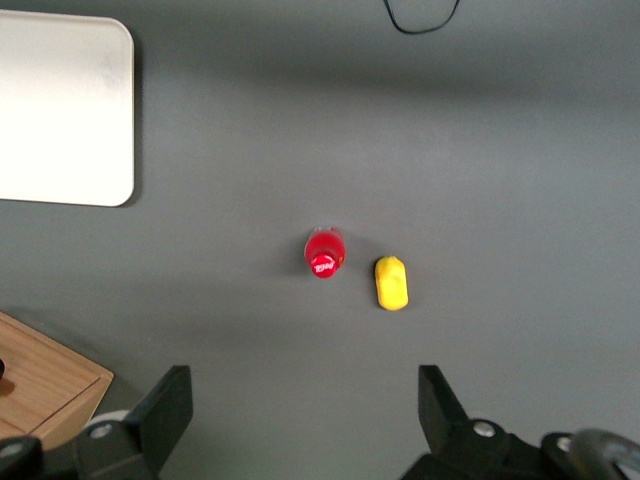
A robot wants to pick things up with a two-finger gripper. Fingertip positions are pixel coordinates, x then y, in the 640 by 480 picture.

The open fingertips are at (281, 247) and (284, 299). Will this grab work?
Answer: No

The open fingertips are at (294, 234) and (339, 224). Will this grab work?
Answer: No

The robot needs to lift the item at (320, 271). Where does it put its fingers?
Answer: [[322, 228], [327, 288]]

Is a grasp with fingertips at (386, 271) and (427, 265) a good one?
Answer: No

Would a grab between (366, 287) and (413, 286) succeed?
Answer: Yes

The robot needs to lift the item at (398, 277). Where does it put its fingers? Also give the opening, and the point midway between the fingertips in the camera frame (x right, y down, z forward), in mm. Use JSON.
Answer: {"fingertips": [[368, 284], [409, 278]], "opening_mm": 62, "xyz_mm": [97, 62, 584]}

